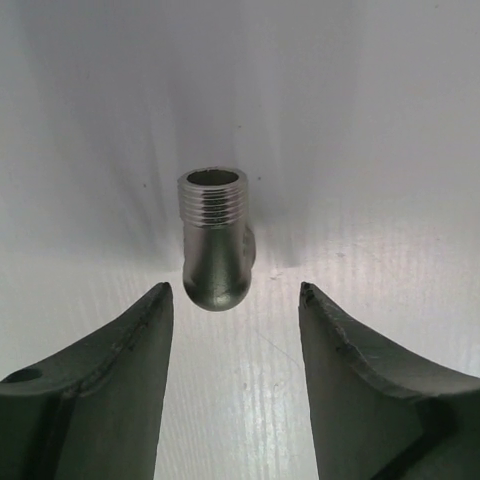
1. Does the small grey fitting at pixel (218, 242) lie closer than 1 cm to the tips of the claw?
No.
